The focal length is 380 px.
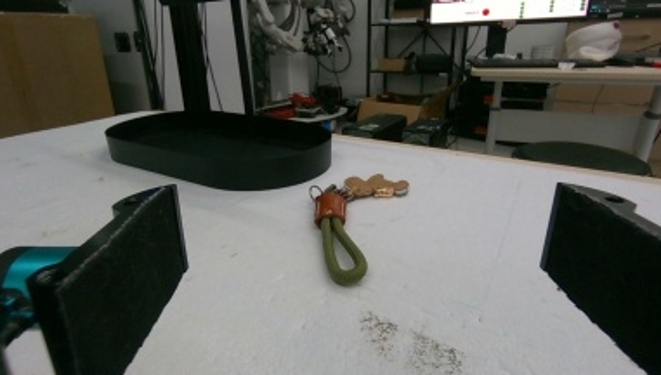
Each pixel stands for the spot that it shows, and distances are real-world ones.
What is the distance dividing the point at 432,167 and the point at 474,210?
0.102 meters

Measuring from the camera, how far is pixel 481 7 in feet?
4.973

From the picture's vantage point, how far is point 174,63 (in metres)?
1.473

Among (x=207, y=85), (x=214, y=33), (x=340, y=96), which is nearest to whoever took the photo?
(x=207, y=85)

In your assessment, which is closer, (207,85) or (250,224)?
(250,224)

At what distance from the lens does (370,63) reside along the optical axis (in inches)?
126.15

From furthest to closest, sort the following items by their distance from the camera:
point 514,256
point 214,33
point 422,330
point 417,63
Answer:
1. point 417,63
2. point 214,33
3. point 514,256
4. point 422,330

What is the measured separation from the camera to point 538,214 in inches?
11.37

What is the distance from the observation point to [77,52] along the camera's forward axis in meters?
1.712

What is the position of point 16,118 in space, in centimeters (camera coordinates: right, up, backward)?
(-136.2, 29.7, -158.9)

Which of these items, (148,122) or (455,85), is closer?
(148,122)

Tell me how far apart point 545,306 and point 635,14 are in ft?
5.555

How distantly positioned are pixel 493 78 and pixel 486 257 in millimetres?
1219

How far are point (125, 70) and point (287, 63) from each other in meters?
1.263

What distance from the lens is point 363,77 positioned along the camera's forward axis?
3.347m

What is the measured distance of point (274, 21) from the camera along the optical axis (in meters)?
2.784

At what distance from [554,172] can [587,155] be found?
2.679 ft

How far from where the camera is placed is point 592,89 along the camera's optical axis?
6.132 ft

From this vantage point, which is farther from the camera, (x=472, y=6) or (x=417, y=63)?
(x=417, y=63)

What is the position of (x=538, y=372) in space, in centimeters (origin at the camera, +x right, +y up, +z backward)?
(8.6, -7.6, -15.7)

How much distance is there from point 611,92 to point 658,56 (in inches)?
21.13

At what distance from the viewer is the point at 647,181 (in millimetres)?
344

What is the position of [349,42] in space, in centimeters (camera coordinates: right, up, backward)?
(16.4, 126.9, -328.7)
